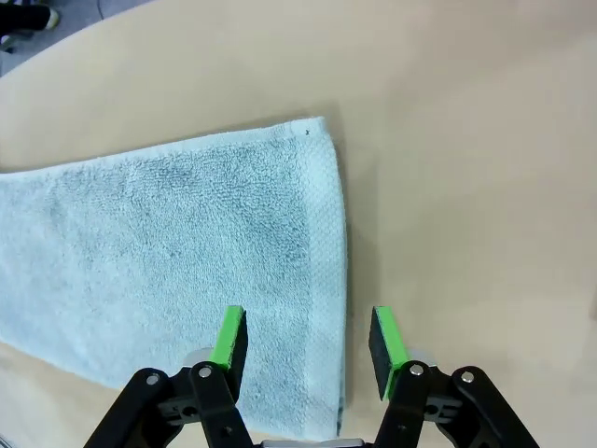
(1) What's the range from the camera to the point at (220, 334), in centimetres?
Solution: 11.9 centimetres
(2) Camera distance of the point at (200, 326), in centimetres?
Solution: 19.2 centimetres
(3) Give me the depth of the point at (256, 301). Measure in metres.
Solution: 0.179 metres
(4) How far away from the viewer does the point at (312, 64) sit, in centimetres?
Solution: 14.8 centimetres
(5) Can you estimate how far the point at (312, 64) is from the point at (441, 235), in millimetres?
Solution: 102 millimetres
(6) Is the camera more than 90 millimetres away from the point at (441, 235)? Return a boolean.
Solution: true
